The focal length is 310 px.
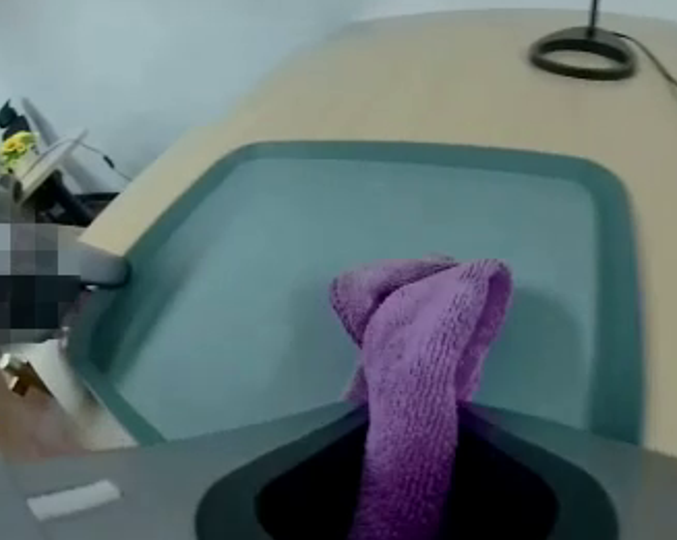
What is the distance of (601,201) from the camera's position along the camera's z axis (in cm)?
13.8

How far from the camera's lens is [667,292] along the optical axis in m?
0.097

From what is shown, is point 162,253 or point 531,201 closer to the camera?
point 531,201

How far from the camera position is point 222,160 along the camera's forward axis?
11.36 inches

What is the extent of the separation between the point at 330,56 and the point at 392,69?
185 mm

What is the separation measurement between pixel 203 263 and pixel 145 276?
0.056 meters

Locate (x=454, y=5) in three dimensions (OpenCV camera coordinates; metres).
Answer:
(0.231, -0.616, 0.546)

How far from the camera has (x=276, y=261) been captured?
19.3cm

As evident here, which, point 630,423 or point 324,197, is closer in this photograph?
point 630,423

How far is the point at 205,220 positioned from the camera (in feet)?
0.817

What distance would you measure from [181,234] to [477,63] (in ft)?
1.222

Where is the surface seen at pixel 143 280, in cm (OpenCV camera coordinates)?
(-14.5, 0.8, 22.7)

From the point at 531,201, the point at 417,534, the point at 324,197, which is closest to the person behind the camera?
the point at 417,534

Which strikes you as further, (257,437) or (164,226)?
(164,226)

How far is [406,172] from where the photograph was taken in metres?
0.207

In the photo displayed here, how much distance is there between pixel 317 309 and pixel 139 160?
192.0 centimetres

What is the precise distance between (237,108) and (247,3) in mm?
631

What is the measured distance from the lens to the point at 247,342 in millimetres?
165

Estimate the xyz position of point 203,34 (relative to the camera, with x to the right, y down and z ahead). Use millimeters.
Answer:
(-481, -747, 876)

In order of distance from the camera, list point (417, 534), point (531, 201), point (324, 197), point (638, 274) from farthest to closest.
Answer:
point (324, 197) > point (531, 201) > point (638, 274) > point (417, 534)

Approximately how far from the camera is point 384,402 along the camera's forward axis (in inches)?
3.50

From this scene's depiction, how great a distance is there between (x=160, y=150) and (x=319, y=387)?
1.690 metres

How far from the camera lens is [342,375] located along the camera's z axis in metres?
0.136
